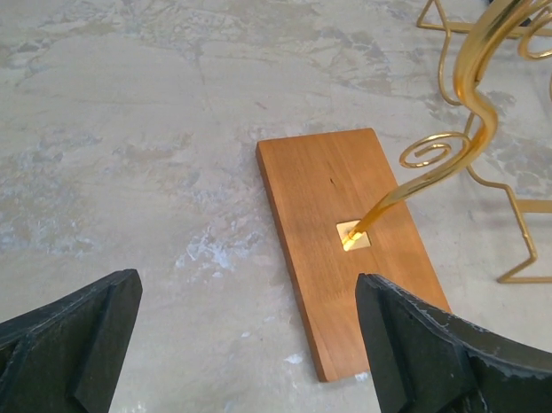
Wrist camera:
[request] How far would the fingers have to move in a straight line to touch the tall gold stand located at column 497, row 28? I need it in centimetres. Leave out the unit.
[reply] 13.2
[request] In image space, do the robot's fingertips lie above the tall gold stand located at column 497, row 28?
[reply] no
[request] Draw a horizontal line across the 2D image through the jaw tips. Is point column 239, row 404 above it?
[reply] no
